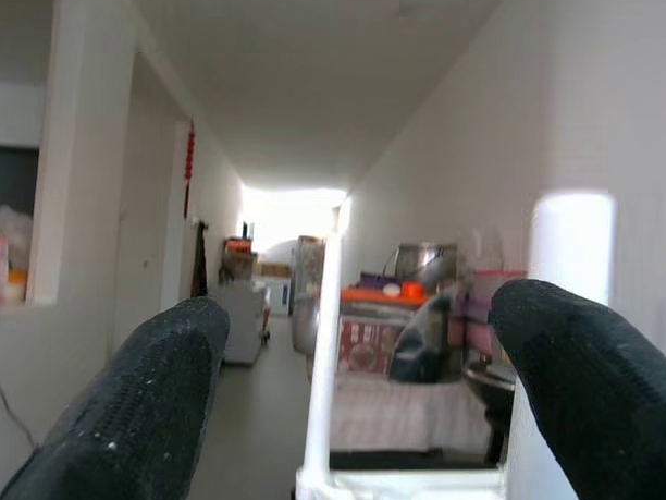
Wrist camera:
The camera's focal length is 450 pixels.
Measured from the camera, the point at (164, 471) is 6.5 centimetres away.
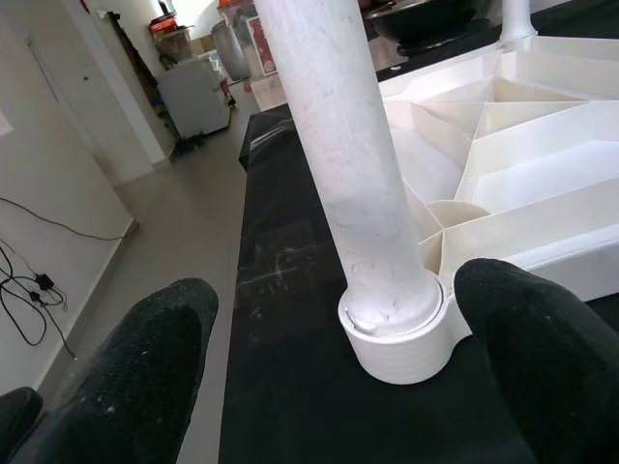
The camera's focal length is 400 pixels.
Measured from the camera, the point at (532, 328) is 7.2 centimetres away.
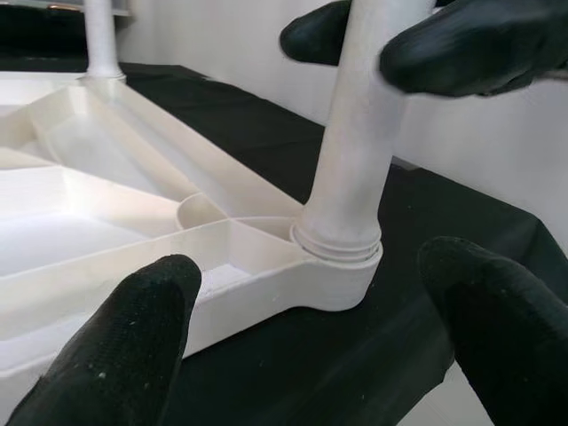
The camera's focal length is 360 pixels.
Measured from the camera, the point at (68, 348) is 6.1 centimetres away.
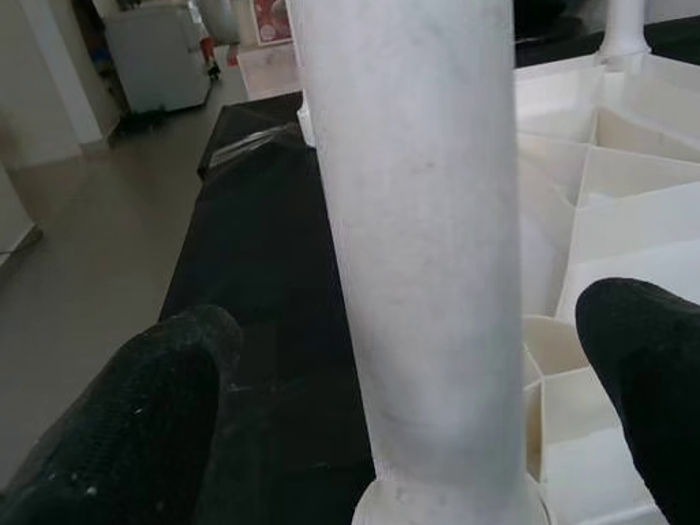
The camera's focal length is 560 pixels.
Measured from the camera, the point at (642, 379) is 8.0 centimetres away.
